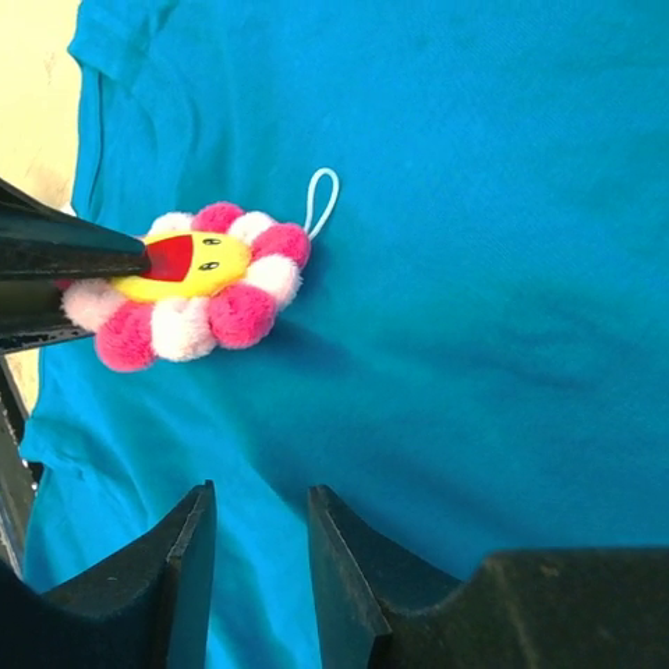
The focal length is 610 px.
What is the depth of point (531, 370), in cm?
13.4
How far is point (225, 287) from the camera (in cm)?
15.0
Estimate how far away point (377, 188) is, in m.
0.160
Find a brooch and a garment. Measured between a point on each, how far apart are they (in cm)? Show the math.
Brooch: at (201, 280), depth ≈ 15.0 cm
Garment: at (574, 280), depth ≈ 12.6 cm
Offset across the image ≈ 8.1 cm
Depth offset = 15.0 − 12.6 = 2.4 cm
Total distance = √(offset across the image² + depth offset²) = √(8.1² + 2.4²) = 8.4 cm
